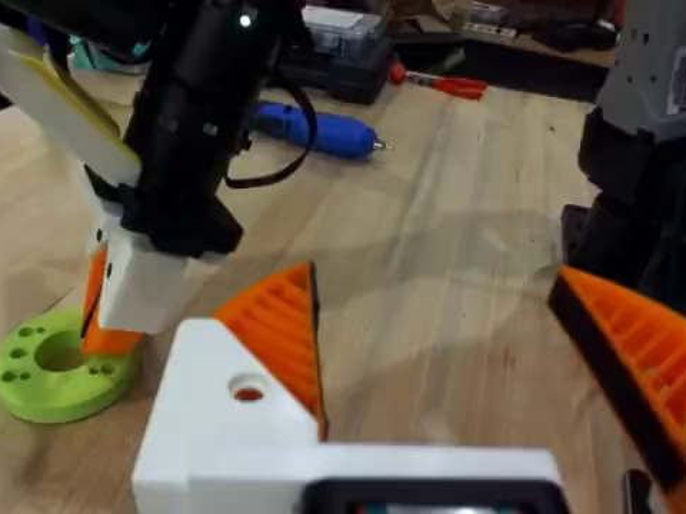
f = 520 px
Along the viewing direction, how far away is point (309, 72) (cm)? 77.9 cm.
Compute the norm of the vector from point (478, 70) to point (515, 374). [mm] Best guess: 841 mm.
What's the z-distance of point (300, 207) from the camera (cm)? Close to 54.2 cm.
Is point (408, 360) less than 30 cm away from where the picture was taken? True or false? false
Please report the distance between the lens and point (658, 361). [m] Point (658, 361) sits about 0.164 m away.
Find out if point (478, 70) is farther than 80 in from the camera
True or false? false
